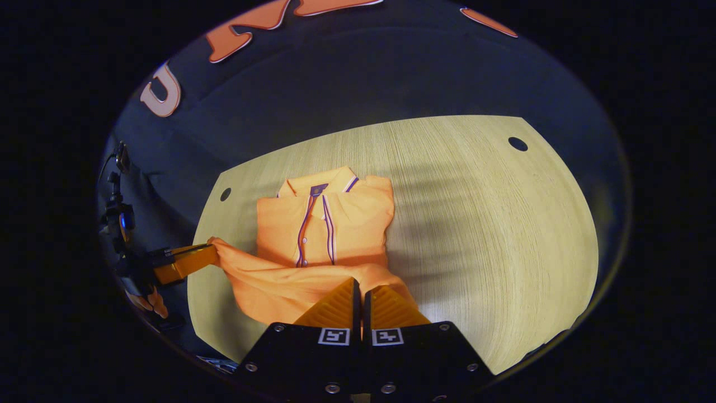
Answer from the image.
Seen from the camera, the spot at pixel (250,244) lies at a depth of 32 centimetres.
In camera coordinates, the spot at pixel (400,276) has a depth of 22 centimetres.
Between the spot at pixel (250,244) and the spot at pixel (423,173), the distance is 38 centimetres.
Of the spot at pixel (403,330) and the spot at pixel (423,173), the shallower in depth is the spot at pixel (403,330).
